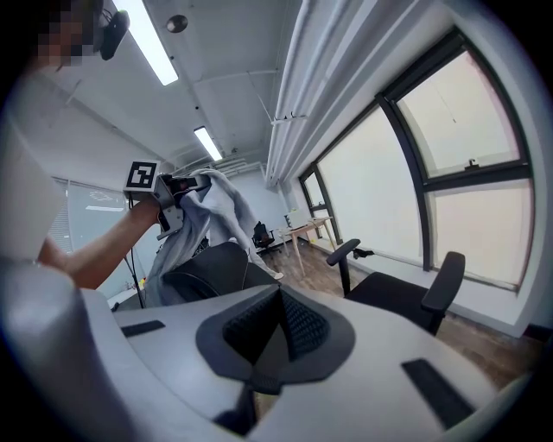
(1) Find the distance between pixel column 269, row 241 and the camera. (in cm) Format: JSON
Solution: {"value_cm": 347.2}
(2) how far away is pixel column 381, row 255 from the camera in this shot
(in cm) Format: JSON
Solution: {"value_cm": 142.9}
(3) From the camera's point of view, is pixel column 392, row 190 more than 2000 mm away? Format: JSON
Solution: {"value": false}
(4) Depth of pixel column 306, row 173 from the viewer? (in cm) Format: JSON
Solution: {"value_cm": 278.0}
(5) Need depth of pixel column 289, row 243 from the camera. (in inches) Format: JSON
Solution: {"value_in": 156.8}
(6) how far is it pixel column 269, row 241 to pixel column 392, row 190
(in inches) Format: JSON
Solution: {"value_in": 115.3}
